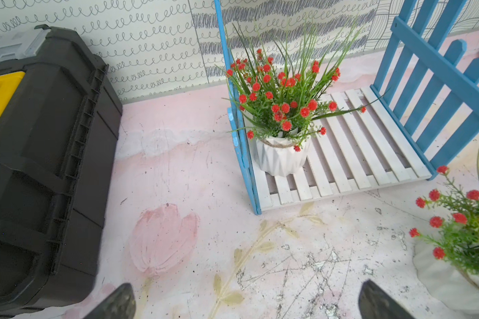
Input: Find: distance between gripper tips and the white pot at (468, 298).
Output: About 29.6 cm
Input: Find: distance between gripper tips and the black-and-yellow toolbox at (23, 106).
Output: About 35.6 cm
